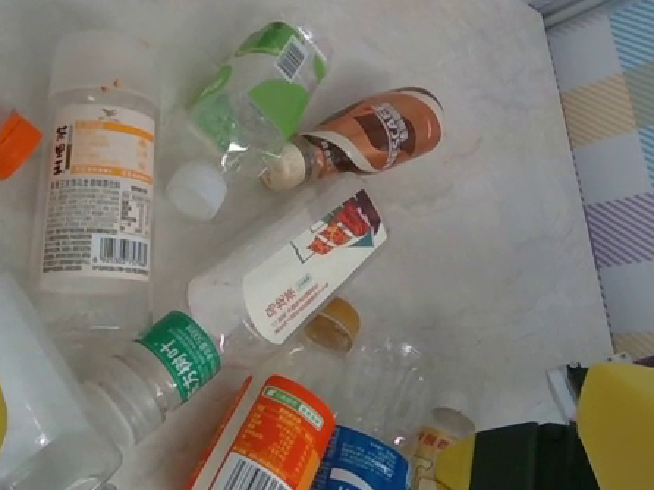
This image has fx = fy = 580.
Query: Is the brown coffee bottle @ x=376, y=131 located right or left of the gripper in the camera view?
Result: right
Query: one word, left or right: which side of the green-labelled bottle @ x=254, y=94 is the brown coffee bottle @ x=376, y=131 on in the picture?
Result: right
